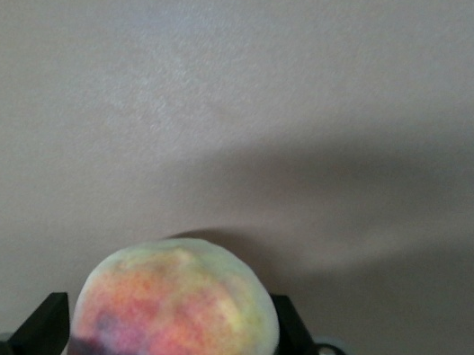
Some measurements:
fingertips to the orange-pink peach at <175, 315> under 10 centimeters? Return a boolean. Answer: true
